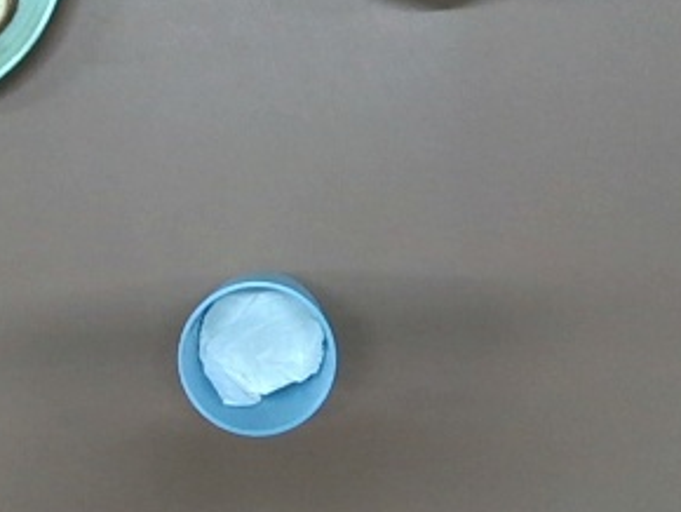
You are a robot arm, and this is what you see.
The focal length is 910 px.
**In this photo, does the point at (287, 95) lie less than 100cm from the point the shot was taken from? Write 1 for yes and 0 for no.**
1

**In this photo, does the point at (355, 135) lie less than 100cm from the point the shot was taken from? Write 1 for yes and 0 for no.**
1

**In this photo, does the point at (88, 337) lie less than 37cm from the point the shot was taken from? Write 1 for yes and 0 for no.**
0

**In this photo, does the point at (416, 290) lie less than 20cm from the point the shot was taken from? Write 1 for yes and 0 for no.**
0

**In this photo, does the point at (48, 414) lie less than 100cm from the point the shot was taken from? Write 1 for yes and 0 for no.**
1

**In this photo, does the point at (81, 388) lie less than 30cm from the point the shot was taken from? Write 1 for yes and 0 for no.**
0

